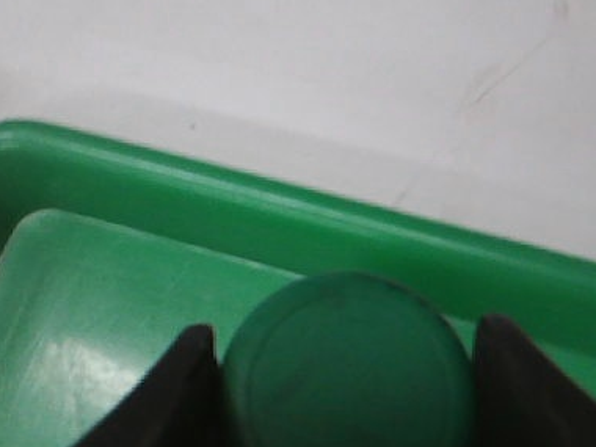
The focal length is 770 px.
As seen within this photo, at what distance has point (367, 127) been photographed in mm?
245

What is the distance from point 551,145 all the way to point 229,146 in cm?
10.1

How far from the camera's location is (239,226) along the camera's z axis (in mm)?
221

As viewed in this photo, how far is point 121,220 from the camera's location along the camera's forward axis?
238 millimetres

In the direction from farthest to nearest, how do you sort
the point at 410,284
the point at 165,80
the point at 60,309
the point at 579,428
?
1. the point at 165,80
2. the point at 60,309
3. the point at 410,284
4. the point at 579,428

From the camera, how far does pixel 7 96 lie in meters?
0.26

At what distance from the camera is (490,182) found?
0.770ft

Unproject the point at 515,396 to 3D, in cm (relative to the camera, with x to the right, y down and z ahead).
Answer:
(2.5, 2.0, 9.1)

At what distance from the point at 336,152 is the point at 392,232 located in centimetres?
4.8

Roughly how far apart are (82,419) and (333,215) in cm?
9.1

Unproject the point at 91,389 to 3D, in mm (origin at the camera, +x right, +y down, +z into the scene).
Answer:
(-58, 47, 227)

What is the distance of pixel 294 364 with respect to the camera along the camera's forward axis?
113mm

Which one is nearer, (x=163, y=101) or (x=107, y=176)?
(x=107, y=176)

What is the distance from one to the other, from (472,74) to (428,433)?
0.537 ft

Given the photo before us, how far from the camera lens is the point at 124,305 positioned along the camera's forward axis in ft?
0.77

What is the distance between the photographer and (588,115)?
0.24m

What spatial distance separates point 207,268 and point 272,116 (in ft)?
0.18

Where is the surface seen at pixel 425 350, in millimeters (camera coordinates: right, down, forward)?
(19, 19, 115)

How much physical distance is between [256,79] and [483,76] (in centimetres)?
7.5

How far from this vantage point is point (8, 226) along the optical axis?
0.24m

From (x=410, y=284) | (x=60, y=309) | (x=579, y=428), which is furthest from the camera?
(x=60, y=309)

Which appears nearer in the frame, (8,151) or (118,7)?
(8,151)

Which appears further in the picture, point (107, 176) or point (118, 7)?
point (118, 7)
